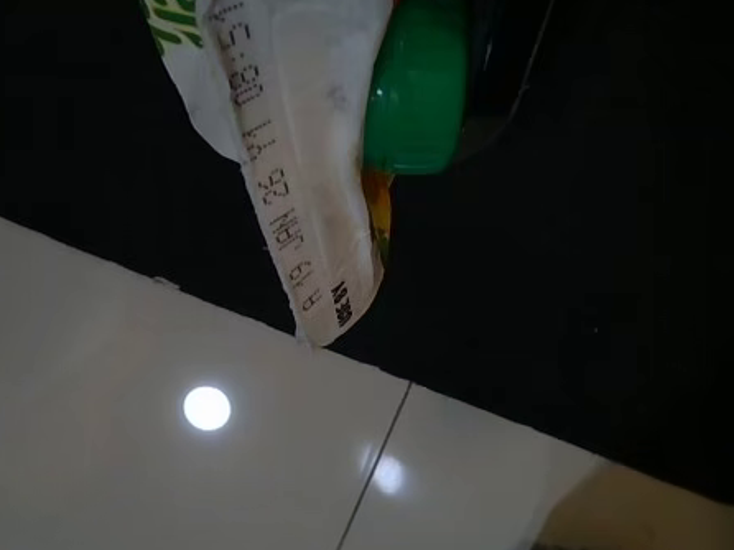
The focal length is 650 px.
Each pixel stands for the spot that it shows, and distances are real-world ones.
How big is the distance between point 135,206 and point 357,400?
0.31 m

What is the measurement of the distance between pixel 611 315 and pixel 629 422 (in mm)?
124

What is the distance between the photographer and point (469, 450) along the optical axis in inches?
28.92

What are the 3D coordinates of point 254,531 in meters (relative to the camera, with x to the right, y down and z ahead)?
(-0.126, 0.284, 0.732)

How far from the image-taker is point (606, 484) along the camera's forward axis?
752 mm

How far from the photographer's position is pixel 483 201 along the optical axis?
692mm

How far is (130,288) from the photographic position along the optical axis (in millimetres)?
667

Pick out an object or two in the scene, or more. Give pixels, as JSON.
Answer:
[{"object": "green screw cap", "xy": [417, 73]}, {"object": "white carton", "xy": [287, 112]}]

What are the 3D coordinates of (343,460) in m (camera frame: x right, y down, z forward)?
(-0.027, 0.202, 0.727)

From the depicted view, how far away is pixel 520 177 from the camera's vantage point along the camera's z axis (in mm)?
687

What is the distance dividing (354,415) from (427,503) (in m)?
0.13

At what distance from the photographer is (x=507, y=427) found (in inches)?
28.94

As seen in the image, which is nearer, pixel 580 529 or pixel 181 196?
pixel 181 196

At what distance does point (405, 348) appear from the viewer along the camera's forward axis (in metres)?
0.71

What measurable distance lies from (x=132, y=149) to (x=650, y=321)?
0.58 meters

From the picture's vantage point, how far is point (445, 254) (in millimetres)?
709
